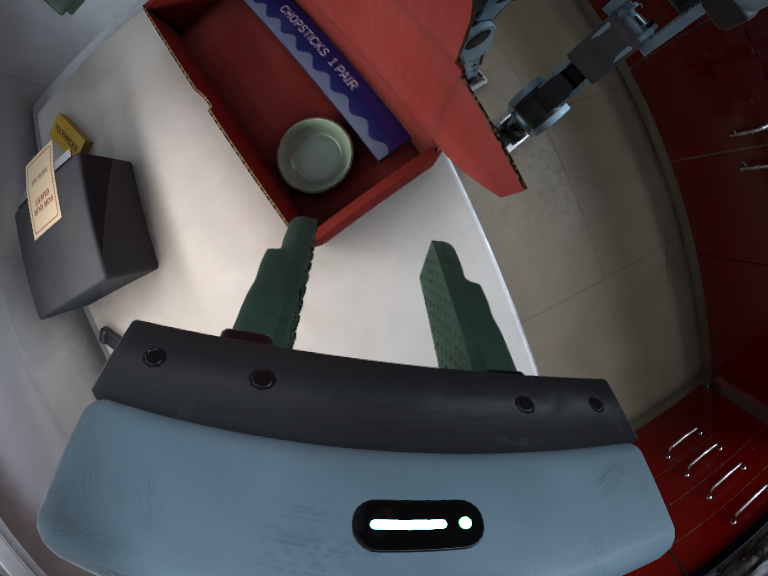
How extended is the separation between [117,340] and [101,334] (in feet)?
0.071

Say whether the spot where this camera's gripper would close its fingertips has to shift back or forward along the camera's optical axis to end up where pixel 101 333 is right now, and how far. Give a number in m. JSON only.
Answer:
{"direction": "forward", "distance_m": 0.135}

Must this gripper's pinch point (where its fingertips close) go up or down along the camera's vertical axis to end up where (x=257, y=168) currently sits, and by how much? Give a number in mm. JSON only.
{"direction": "up", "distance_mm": 66}

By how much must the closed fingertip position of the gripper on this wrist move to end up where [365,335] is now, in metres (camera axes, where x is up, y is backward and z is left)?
(-0.055, -0.136, 0.009)

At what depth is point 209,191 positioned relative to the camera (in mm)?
273

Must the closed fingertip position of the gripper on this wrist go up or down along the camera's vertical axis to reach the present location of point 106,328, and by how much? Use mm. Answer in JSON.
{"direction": "down", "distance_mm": 58}

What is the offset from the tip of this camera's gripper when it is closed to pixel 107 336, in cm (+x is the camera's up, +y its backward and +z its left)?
(-6.6, -14.0, 27.9)

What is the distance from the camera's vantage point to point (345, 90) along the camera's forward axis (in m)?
0.240

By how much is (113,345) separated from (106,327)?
0.021m

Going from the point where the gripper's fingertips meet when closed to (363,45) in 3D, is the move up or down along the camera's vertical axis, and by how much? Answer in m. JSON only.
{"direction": "up", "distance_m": 0.126}

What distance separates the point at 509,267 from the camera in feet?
3.601

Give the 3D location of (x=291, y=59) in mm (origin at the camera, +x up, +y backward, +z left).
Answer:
(189, -250, 77)

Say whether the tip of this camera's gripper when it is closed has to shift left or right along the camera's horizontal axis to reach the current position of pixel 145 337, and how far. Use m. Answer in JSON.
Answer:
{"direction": "left", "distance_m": 0.039}

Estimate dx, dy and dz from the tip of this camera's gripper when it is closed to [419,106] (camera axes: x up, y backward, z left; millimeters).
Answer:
(82, -25, -25)

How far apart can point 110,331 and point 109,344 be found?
0.014 m

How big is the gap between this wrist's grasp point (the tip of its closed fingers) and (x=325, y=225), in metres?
0.075

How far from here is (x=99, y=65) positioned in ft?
0.826

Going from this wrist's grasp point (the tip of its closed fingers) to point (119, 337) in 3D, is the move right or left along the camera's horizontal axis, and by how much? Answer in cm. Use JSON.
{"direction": "left", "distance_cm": 26.3}

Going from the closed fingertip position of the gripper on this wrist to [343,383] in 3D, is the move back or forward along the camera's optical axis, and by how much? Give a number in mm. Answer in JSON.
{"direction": "back", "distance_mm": 90}

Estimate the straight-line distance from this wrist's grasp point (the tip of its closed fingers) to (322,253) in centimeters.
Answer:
13.4
